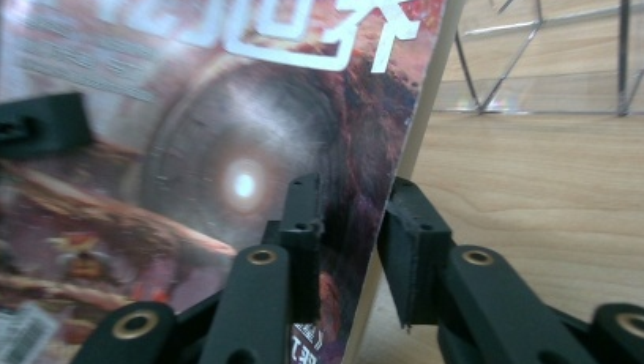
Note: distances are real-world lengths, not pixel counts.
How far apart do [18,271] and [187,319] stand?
5.58 inches

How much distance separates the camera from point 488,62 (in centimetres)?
28.4

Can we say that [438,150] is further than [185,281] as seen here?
Yes

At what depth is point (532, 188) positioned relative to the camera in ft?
0.604

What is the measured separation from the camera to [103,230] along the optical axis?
0.152 m

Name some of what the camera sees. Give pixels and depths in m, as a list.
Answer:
- pages (359,229): 0.103 m

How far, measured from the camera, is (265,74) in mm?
138

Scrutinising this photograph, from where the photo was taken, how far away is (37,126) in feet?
0.406

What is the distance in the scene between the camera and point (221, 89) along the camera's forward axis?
0.468 feet

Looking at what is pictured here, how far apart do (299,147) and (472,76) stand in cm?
21.0

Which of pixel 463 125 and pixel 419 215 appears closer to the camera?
pixel 419 215

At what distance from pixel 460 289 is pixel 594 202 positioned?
145 mm

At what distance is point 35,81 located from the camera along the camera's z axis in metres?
0.148

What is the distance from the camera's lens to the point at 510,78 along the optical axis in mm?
255

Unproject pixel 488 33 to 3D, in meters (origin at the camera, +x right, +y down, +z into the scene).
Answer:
(0.153, -0.136, 0.313)

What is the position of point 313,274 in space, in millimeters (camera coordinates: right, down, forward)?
(-2, 21, 77)

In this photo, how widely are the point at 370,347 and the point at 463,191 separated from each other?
0.105 m

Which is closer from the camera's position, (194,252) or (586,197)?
(194,252)
